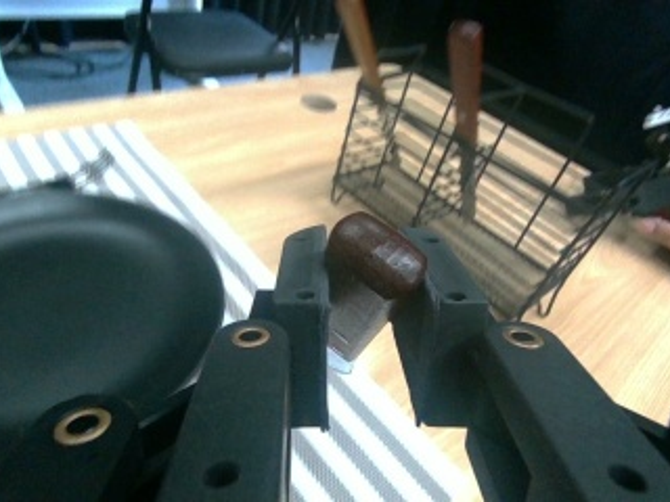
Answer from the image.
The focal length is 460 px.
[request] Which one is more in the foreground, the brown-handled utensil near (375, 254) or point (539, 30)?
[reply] brown-handled utensil near (375, 254)
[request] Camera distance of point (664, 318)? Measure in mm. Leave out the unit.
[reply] 421
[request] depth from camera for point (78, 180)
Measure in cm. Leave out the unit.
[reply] 38.7
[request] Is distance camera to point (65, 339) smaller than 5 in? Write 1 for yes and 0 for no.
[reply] 0
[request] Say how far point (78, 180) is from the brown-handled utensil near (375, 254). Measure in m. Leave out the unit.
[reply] 0.385
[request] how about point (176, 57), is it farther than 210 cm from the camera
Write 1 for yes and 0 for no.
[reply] 0
